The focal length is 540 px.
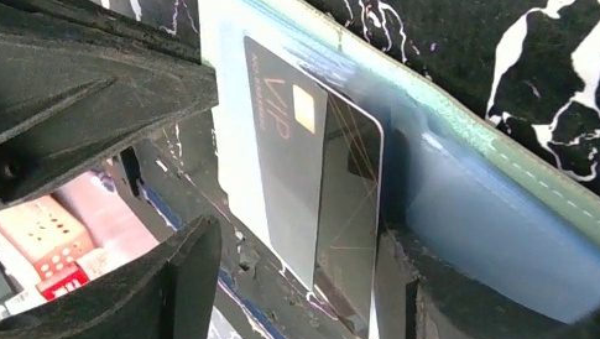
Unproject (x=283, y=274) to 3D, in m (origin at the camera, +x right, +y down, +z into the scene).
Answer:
(-0.007, 0.046, 0.239)

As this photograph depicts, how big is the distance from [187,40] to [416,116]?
0.366 feet

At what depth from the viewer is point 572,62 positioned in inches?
3.45

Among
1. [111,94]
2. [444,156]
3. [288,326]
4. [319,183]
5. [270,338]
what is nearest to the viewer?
[444,156]

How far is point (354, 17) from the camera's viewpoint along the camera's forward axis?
0.123 m

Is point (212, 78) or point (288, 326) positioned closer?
point (212, 78)

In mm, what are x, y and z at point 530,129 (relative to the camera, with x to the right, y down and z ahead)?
(44, -8, 101)

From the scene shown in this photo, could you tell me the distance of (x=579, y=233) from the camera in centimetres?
9.8

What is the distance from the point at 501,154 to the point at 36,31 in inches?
5.02

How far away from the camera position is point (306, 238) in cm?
16.4

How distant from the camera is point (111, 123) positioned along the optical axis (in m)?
0.180

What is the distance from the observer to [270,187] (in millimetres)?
169

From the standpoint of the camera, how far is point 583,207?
97 millimetres

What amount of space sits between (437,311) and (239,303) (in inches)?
9.76

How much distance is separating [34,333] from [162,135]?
0.216m

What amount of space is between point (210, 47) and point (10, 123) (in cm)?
6.4

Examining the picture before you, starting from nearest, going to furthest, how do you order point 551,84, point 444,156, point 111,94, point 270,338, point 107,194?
point 551,84 < point 444,156 < point 111,94 < point 270,338 < point 107,194

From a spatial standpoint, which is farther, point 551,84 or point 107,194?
point 107,194

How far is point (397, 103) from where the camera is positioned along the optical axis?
0.391ft

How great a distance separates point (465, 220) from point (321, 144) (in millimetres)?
41

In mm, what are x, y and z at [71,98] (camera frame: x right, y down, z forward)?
(-70, -22, 166)

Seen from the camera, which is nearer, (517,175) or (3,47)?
(517,175)

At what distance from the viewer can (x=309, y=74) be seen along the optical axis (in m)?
0.130
